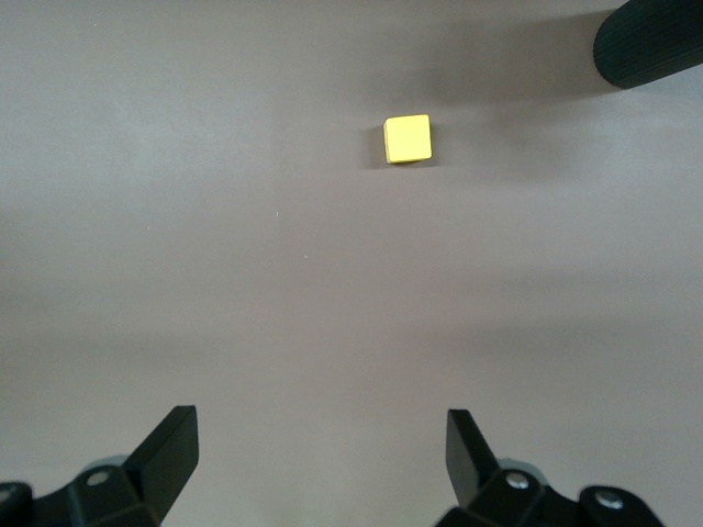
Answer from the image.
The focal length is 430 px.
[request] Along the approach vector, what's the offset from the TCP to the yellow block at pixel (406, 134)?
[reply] 347 mm
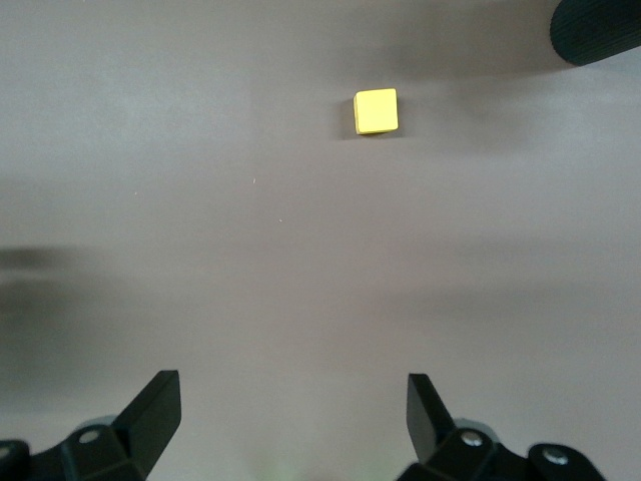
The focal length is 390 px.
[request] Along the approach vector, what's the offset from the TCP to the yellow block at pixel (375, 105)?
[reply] 340 mm
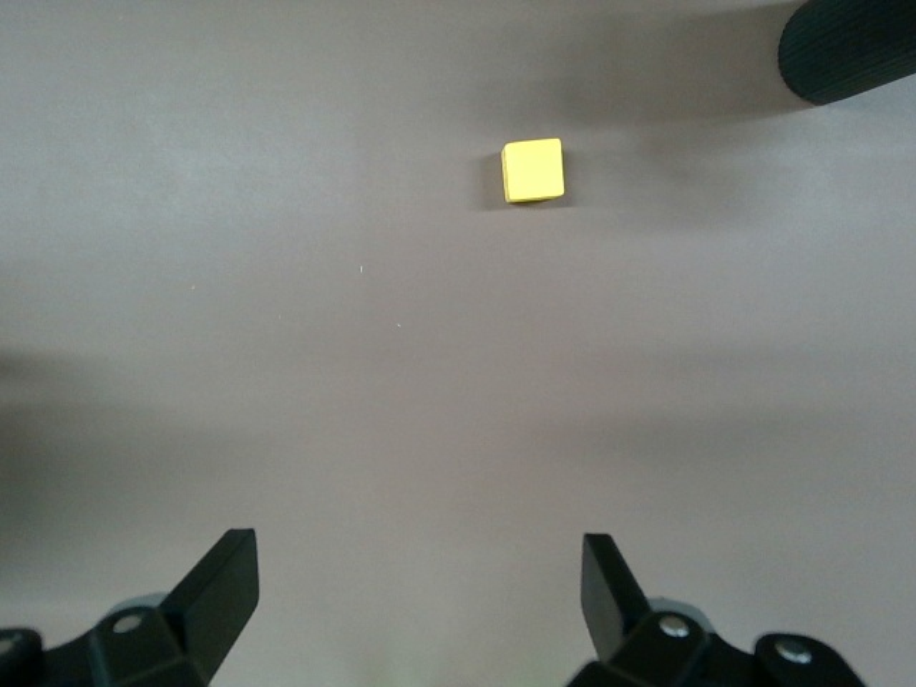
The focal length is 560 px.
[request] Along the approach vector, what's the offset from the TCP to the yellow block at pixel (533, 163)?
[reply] 343 mm
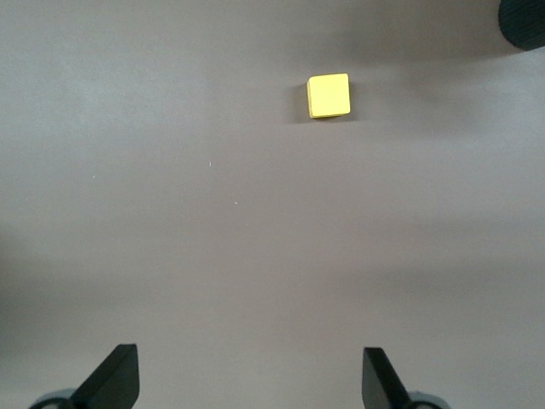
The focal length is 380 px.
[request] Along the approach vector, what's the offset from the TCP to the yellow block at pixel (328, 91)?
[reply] 344 mm
